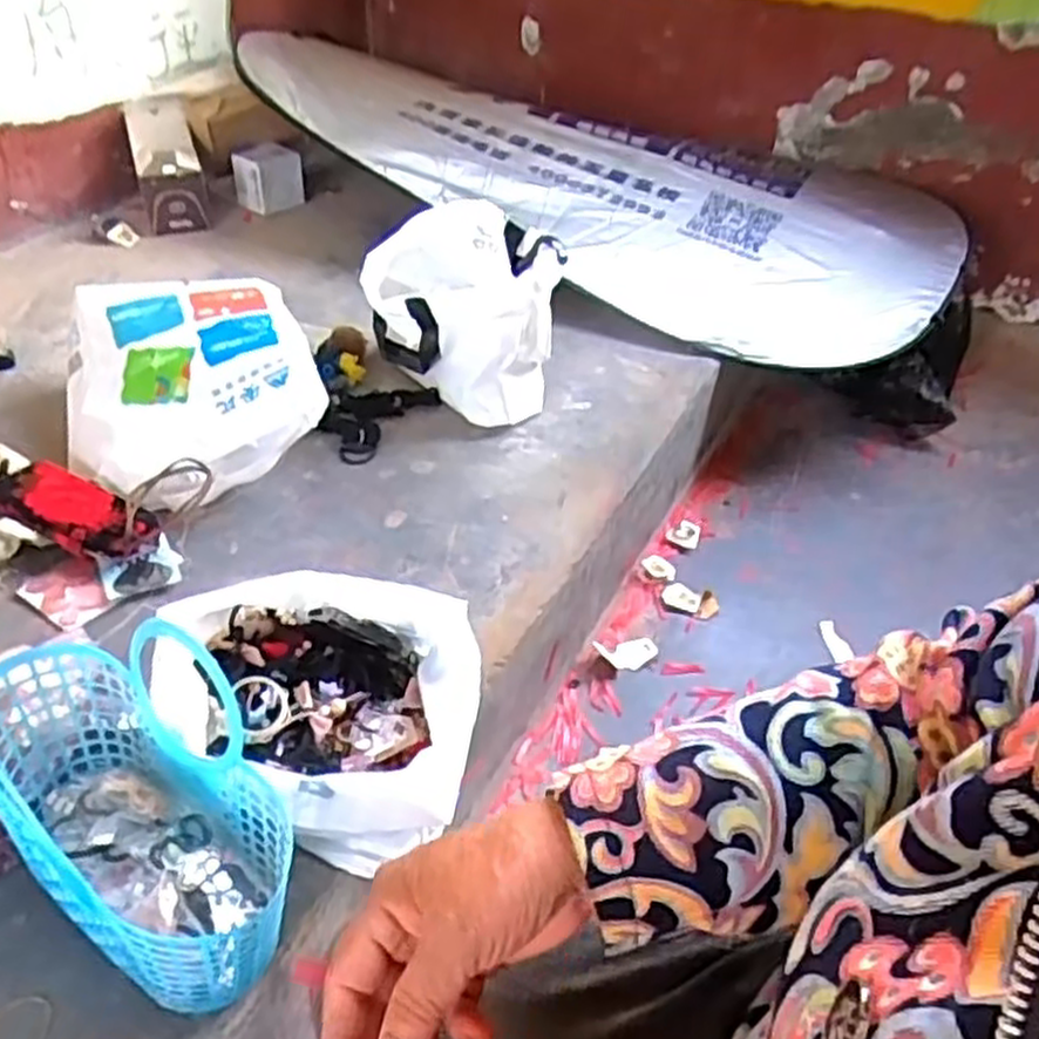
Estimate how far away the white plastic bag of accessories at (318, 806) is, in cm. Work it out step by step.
Edges: (150, 694), (481, 694)
Physical size ≈ 27.8 cm
Size in pixels = 481 - 150 = 331 px
Focal length ≈ 900 px
Distance from the camera = focal length × physical size / size in pixels = 900 × 27.8 / 331 = 75.6 cm
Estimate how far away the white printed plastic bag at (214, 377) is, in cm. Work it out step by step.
Edges: (67, 399), (329, 399)
Physical size ≈ 32.4 cm
Size in pixels = 329 - 67 = 262 px
Distance from the camera = focal length × physical size / size in pixels = 900 × 32.4 / 262 = 111.3 cm
